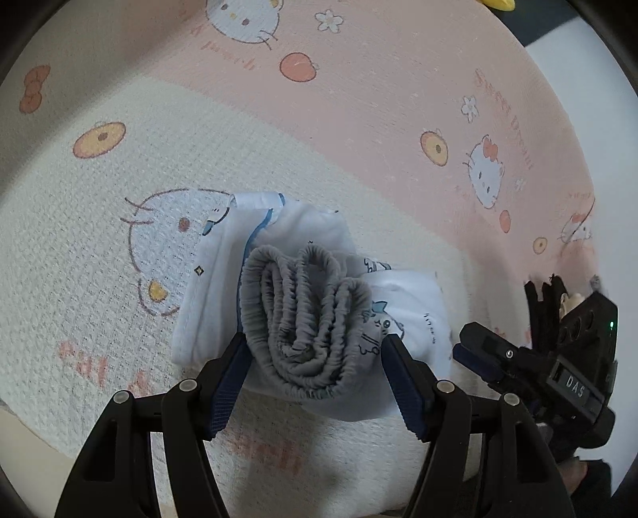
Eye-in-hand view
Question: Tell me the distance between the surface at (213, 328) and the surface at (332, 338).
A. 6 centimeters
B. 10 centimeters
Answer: A

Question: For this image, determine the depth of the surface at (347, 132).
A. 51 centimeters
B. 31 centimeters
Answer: B

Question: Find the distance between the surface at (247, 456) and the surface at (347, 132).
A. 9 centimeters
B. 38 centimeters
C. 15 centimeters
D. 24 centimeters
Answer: B

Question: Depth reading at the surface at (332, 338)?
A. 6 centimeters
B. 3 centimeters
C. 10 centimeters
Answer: C

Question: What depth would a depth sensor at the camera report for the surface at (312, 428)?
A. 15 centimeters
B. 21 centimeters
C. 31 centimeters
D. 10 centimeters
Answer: A

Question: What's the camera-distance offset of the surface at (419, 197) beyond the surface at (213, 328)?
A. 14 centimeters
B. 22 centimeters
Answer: B

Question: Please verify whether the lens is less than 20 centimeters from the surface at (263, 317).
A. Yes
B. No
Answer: A

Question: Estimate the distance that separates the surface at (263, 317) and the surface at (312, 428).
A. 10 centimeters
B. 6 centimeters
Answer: A

